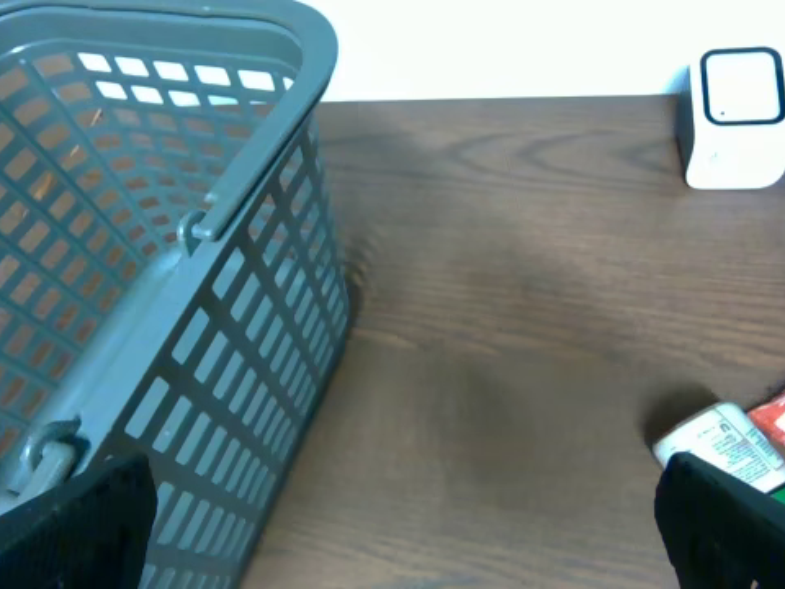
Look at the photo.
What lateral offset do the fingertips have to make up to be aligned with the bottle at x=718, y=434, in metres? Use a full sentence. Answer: Seen from the wrist camera, the bottle at x=718, y=434 is offset from the fingertips by 0.208 metres to the right.
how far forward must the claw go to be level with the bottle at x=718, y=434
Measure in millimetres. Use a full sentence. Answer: The forward distance from the fingertips along the gripper's axis to the bottle at x=718, y=434 is 200 millimetres.
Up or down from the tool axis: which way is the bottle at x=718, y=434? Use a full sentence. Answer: In the end effector's frame, pointing straight at the bottle at x=718, y=434 requires the gripper to move down.
